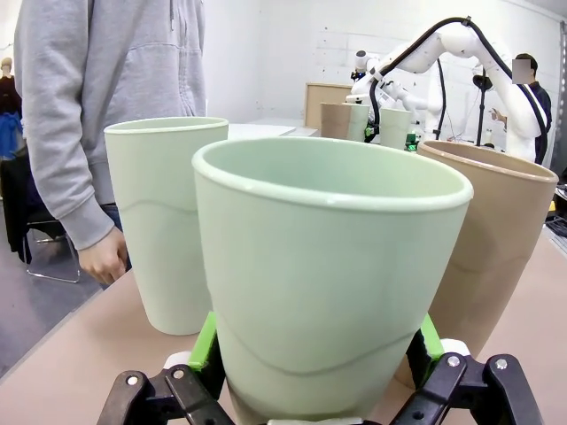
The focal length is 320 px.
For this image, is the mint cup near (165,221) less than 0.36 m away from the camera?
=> yes
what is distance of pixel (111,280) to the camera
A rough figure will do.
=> ~0.48 m
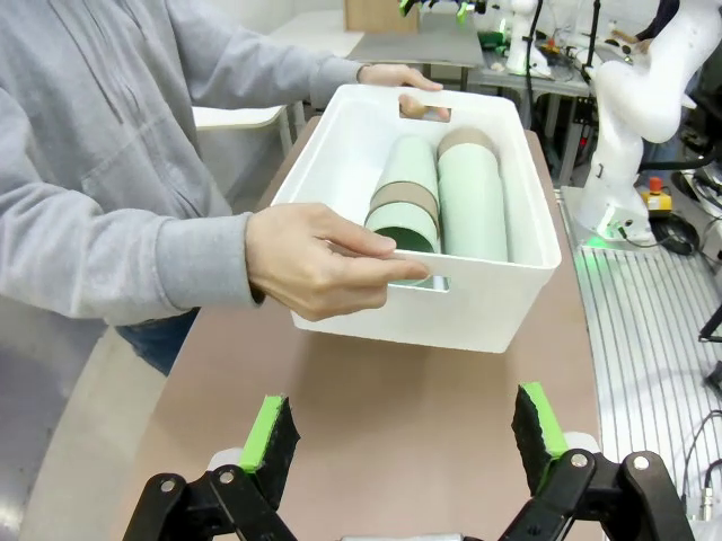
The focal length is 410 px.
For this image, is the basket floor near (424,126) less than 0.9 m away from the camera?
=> yes
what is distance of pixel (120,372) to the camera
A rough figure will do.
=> ~1.56 m
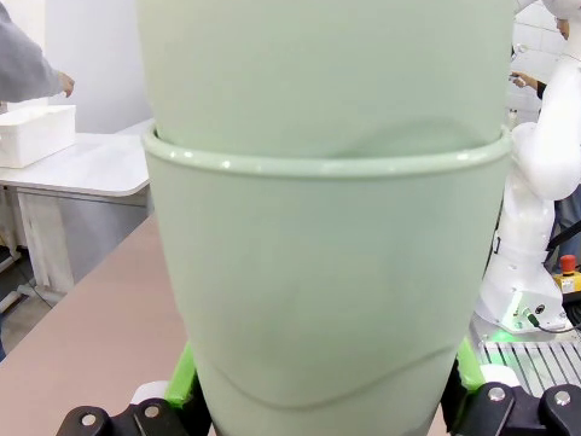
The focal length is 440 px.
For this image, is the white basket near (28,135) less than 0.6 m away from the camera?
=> no
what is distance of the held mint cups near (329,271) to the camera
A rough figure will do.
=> ~0.07 m
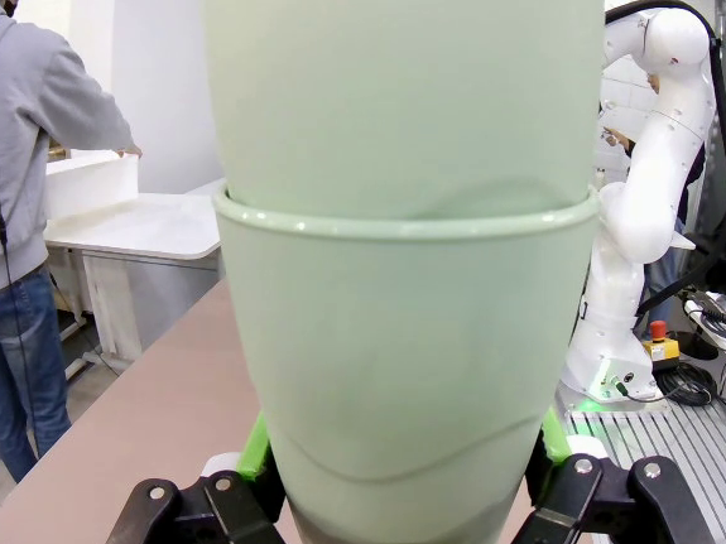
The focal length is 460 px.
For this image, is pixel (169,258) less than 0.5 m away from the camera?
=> no
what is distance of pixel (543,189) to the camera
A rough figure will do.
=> ~0.06 m
